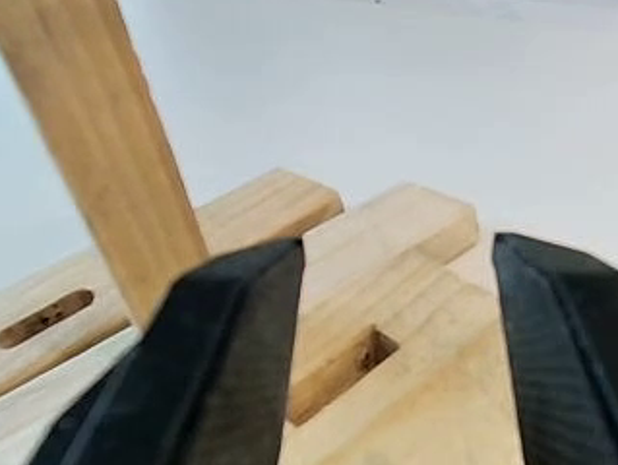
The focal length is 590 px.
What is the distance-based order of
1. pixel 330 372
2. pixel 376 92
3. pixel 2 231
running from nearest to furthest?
pixel 330 372, pixel 2 231, pixel 376 92

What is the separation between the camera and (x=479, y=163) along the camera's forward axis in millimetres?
277

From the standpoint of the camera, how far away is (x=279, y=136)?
0.333m

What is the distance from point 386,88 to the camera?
371mm

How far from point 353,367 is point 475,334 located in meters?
0.035

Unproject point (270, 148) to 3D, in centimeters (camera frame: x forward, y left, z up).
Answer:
(32.2, 2.0, 4.6)

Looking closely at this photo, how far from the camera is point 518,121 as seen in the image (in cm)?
31.0

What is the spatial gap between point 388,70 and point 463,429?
0.308 meters

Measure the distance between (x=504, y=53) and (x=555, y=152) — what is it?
0.152m

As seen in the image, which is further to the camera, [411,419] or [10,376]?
[10,376]

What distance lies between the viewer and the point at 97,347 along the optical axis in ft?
0.605

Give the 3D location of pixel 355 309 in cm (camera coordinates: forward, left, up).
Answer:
(17.2, -1.4, -2.3)

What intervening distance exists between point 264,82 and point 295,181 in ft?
0.579

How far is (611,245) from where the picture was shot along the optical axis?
21.3cm

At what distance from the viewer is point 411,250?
191mm

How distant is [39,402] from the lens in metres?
0.168

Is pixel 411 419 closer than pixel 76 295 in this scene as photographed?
Yes

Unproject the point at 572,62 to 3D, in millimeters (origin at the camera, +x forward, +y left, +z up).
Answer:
(367, -172, 111)

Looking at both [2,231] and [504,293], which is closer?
[504,293]

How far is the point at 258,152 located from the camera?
1.049 ft

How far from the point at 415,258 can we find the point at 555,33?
316 millimetres

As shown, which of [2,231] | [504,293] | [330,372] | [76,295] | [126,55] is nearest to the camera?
[504,293]
